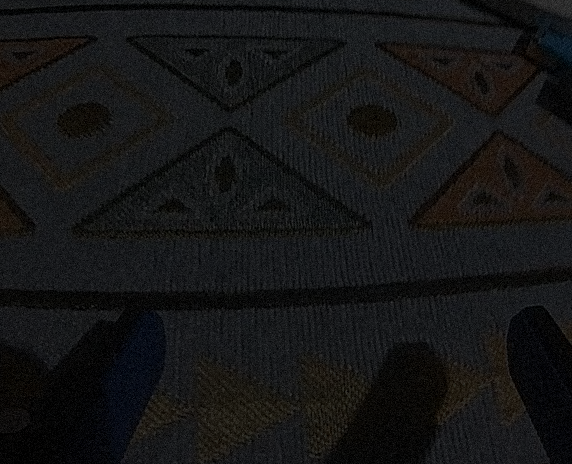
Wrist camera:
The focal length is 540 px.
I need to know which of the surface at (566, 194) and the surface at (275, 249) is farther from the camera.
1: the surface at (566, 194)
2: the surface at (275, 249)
1
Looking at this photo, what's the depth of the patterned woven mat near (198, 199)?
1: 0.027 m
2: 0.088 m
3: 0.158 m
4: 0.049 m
3
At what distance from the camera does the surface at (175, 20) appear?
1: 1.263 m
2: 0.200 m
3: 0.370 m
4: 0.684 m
2
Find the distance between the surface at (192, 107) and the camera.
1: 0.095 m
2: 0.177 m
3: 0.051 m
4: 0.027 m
2
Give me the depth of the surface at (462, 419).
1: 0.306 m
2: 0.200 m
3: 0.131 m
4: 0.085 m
3
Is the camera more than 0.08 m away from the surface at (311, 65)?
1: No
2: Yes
2
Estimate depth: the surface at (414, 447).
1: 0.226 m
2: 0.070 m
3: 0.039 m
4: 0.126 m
4
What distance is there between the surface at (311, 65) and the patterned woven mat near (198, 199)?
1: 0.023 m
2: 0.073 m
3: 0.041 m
2
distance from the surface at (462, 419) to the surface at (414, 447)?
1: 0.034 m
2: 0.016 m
2
